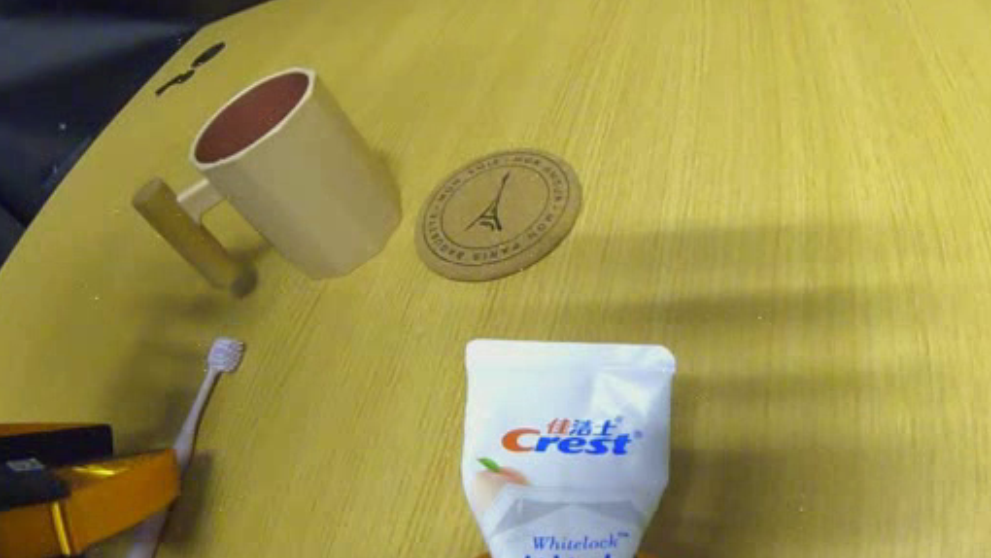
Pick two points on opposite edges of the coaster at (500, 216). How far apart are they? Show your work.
Actual size ≈ 8.9 cm
Edge pixels: (418, 241), (577, 188)
Size in the image = √((577 − 418)² + (241 − 188)²) = 168 px
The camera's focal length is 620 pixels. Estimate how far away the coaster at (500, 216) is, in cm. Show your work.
Distance from the camera = focal length × actual size ÷ size in the image = 620 × 8.9 ÷ 168 = 32.8 cm
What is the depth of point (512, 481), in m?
0.13
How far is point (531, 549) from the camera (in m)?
0.13
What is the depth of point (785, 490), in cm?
18.9
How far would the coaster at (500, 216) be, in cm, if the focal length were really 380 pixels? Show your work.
Distance from the camera = focal length × actual size ÷ size in the image = 380 × 8.9 ÷ 168 = 20.1 cm
